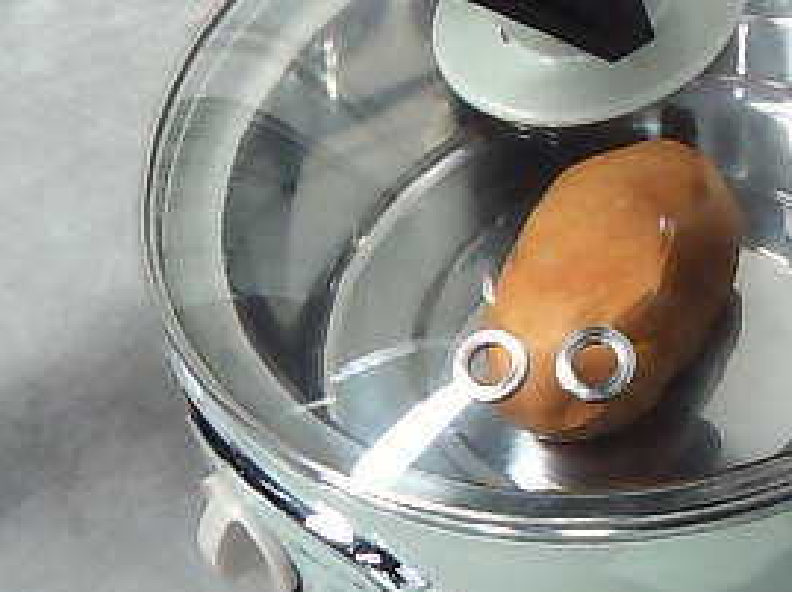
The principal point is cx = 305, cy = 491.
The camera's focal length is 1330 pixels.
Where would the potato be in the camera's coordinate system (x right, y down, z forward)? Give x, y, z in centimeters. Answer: 8.5, -6.5, 35.1
